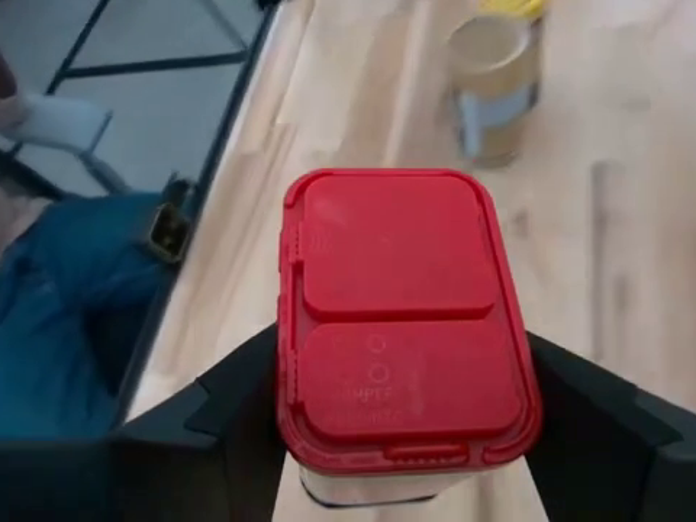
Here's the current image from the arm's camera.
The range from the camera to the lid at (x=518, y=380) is 3.3 inches.
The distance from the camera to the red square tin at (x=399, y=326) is 3.4 inches.
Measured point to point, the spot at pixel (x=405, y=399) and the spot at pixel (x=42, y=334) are 34.4 inches apart.
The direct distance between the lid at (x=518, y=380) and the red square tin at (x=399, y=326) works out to 0.9 inches.
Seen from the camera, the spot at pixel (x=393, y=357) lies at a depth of 3.3 inches.
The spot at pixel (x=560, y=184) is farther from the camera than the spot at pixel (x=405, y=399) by 11.9 inches.
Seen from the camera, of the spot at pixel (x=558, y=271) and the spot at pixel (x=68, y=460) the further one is the spot at pixel (x=558, y=271).
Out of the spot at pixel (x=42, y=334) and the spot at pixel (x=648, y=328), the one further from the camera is the spot at pixel (x=42, y=334).
